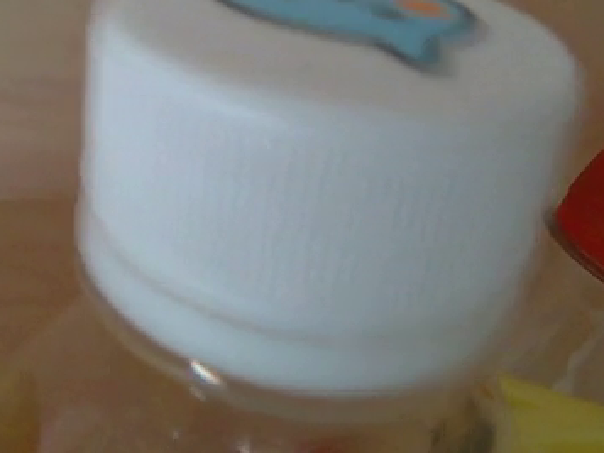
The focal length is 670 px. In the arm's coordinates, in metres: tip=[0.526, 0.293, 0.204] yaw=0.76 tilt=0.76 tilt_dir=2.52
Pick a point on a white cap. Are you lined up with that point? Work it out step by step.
White cap: at (329, 183)
Going straight down, the gripper lands at: (229, 401)
Offset right in the picture ≈ 0.016 m
Offset up in the picture ≈ 0.023 m
Picture right, in the arm's axes = (cos(yaw), sin(yaw)) = (cos(0.76), sin(0.76)) = (0.725, 0.689)
Picture up, in the arm's axes = (-sin(yaw), cos(yaw)) = (-0.689, 0.725)
Move = offset right × picture right + offset up × picture up = 0.016 × (0.725, 0.689) + 0.023 × (-0.689, 0.725) = (-0.004, 0.028) m
Goal = tip + move = (0.526, 0.293) + (-0.004, 0.028) = (0.522, 0.321) m
Length of the move = √((-0.004)² + 0.028²) = 0.028 m
Lined up (within 0.02 m)? 0.028 ≥ 0.02, so no
